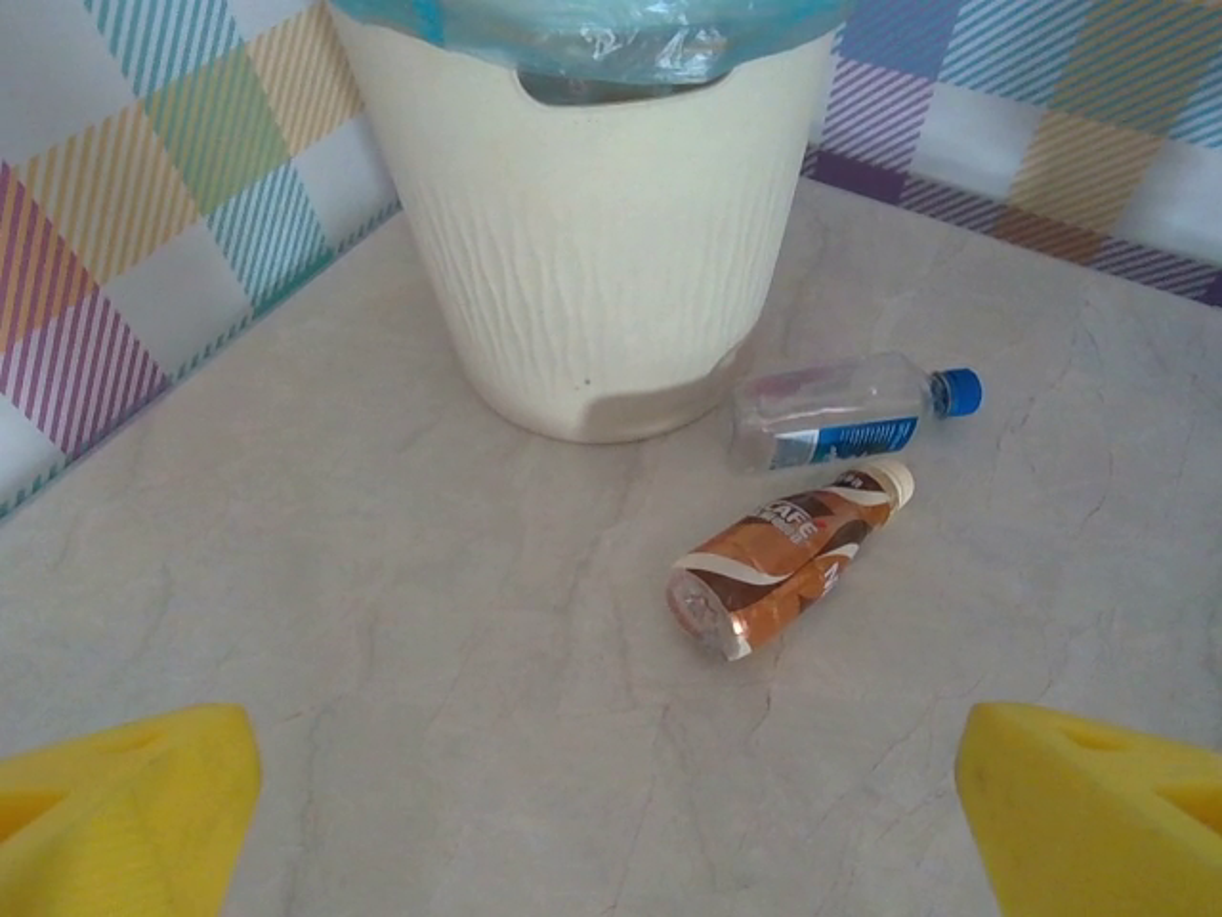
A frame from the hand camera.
Question: Is the brown bottle wider than 3 cm across? Answer yes or no.
Answer: yes

Question: If the brown bottle were slid to the bin at [592, 249], which way would it move in the image, down or up?
Answer: up

Question: left or right: which way does the bin at [592, 249] go to reach the brown bottle?
Answer: right

